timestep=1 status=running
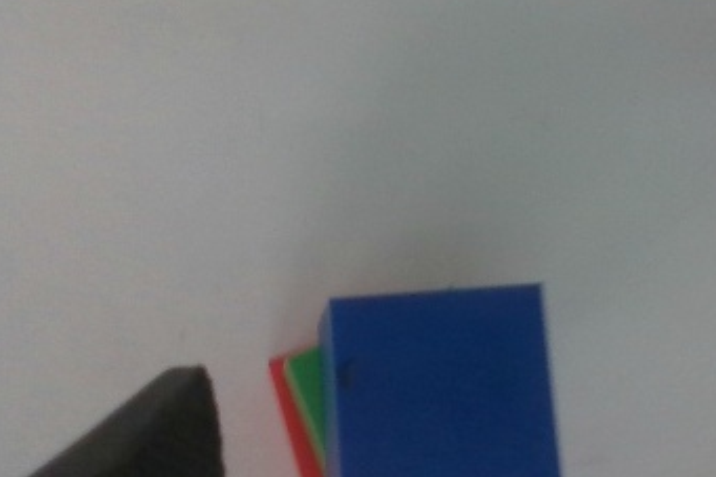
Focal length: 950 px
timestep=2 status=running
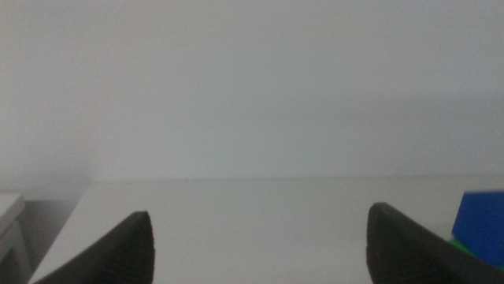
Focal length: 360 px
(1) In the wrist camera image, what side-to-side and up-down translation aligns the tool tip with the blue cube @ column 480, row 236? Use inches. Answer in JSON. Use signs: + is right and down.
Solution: {"right_in": 7.5, "down_in": 4.6}
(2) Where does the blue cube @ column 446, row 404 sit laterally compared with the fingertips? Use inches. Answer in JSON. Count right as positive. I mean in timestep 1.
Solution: {"right_in": -0.6}
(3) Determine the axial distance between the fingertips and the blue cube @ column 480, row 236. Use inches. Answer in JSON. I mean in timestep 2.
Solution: {"answer_in": 6.0}
